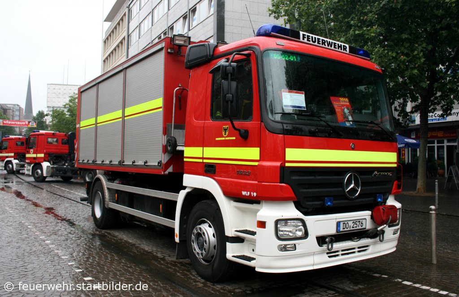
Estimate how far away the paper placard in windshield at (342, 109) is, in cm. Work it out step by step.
Edges: (338, 97), (348, 126)
True size ≈ 36.0 cm
Size in the image = √((348 - 338)² + (126 - 97)²) = 31 px
Focal length ≈ 390 px
Depth = focal length × true size / size in the image = 390 × 36.0 / 31 = 452.9 cm
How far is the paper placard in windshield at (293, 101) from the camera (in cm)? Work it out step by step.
Edges: (281, 99), (305, 99)
True size ≈ 24.7 cm
Size in the image = 305 - 281 = 24 px
Depth = focal length × true size / size in the image = 390 × 24.7 / 24 = 401.4 cm
